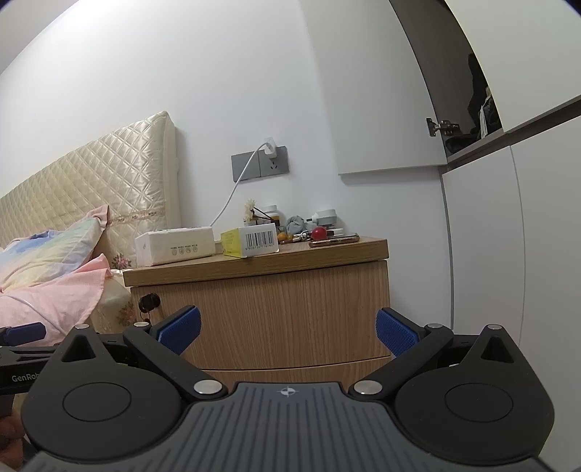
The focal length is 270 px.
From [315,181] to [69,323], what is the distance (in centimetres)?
70.0

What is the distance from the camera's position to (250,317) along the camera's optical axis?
0.363 m

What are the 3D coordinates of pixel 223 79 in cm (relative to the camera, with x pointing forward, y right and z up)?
(78.7, -21.9, 55.6)

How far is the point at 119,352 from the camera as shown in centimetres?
7.6

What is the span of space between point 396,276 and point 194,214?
2.131 feet

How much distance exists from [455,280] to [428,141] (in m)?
0.433

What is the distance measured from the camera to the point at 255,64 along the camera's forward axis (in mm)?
772

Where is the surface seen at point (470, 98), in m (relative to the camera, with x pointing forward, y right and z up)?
(0.665, 0.618, 0.489)

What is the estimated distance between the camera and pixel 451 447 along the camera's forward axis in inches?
1.25

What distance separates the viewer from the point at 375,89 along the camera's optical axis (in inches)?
28.09

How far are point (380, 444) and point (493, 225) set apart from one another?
2.089ft

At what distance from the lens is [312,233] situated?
58.7 centimetres

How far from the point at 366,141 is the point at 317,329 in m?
0.592

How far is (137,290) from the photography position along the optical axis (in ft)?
1.246

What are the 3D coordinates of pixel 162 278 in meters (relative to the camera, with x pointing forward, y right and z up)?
(0.364, -0.181, -0.051)

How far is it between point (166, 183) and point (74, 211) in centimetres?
38.2

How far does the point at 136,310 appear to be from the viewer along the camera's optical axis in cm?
38.3

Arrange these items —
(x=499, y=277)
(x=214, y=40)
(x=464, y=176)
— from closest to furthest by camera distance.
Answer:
(x=499, y=277), (x=464, y=176), (x=214, y=40)

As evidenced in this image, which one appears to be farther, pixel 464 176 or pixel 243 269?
pixel 464 176

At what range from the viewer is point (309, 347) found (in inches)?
14.02

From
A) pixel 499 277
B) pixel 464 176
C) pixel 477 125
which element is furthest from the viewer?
pixel 477 125

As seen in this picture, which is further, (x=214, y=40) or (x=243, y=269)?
(x=214, y=40)
